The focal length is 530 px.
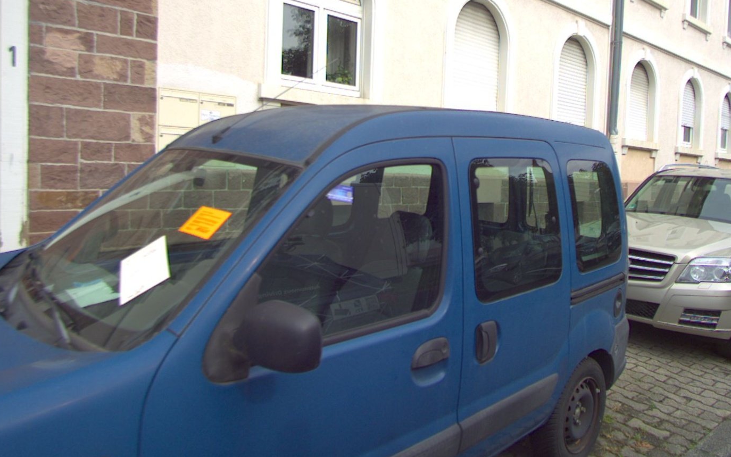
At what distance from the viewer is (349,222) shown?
99.9 inches

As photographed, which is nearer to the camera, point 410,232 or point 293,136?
point 293,136

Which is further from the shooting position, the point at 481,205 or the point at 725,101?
the point at 725,101

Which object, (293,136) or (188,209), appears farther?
(293,136)

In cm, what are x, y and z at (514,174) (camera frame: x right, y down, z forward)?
(65, -23, 229)

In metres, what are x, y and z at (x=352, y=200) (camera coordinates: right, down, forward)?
(-0.06, -0.12, 2.32)

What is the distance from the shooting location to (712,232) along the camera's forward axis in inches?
181

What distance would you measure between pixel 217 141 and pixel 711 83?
14663mm

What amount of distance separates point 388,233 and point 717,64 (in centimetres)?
1349

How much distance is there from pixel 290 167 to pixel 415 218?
1715 millimetres

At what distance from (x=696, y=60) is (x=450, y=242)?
37.5 ft

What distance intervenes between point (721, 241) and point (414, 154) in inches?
155

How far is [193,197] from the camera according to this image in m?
1.78

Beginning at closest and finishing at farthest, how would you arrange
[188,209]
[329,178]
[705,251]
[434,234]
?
[329,178], [188,209], [434,234], [705,251]

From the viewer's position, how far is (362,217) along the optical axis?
2240 millimetres

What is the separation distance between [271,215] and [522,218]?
1429 millimetres

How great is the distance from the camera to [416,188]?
1862mm

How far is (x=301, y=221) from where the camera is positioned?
9.41 feet

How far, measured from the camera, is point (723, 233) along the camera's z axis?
458 cm

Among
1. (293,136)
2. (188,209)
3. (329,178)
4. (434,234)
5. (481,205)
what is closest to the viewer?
(329,178)

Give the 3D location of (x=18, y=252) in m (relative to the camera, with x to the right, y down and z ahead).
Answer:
(-1.37, 0.09, 2.16)

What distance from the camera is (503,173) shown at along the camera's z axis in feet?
7.30

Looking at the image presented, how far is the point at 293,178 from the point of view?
1664mm
